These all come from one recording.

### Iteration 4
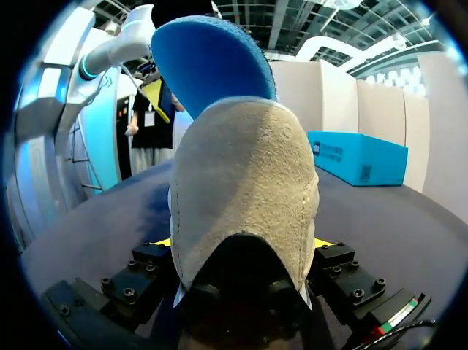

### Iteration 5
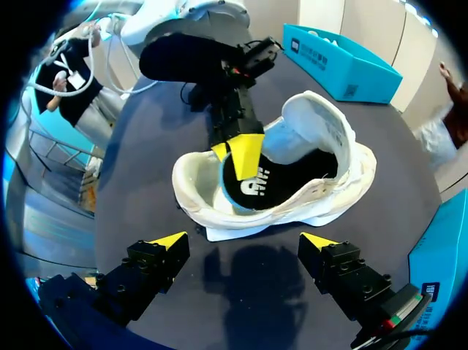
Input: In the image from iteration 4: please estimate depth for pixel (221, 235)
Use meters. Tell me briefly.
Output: The depth is 0.061 m.
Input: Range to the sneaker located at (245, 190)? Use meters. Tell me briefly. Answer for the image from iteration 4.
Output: Close to 0.063 m.
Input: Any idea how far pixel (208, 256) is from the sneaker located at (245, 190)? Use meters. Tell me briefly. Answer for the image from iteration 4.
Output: Around 0.034 m, point to point.
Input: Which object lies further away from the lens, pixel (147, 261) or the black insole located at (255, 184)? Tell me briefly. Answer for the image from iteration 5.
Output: My answer is the black insole located at (255, 184).
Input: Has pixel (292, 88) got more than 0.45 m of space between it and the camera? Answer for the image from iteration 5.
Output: No
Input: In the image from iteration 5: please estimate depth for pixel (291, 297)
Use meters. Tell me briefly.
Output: The depth is 0.159 m.
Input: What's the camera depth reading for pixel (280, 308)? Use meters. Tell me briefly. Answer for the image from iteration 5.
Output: Close to 0.153 m.
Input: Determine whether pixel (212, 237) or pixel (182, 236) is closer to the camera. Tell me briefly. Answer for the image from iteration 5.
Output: Pixel (182, 236) sits closer.
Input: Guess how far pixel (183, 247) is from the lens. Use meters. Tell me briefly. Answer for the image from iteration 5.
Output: That's 0.093 m.
